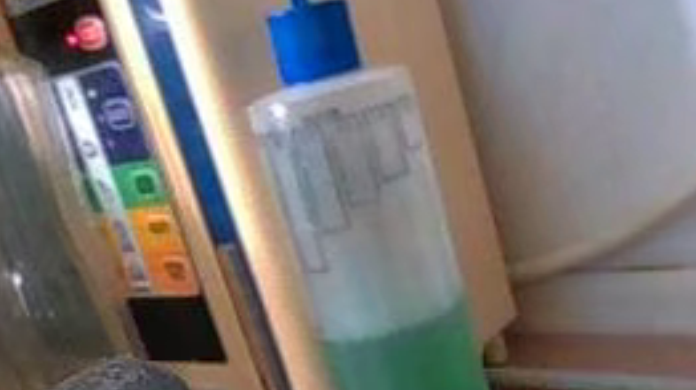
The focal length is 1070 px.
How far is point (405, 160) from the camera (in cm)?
36.9
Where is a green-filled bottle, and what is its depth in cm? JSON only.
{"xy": [349, 160], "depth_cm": 36.1}
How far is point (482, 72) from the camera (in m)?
0.524
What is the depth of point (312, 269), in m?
0.381
